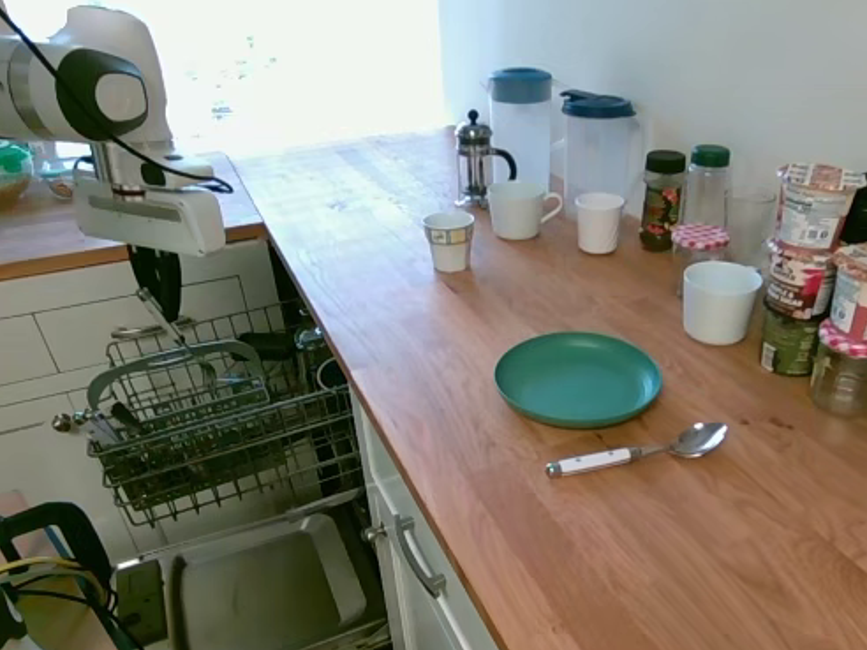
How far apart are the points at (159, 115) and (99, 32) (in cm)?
9.9
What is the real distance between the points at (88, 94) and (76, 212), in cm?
24.0
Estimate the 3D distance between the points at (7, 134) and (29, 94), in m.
0.07
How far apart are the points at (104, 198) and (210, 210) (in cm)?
14.1
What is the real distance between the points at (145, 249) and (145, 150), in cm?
13.1
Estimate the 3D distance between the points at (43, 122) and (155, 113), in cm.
12.8
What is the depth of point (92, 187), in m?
0.82
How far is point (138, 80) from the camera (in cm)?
71.7
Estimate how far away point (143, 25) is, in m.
0.75
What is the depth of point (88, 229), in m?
0.85
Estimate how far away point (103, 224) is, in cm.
83.7
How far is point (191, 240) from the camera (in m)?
0.80
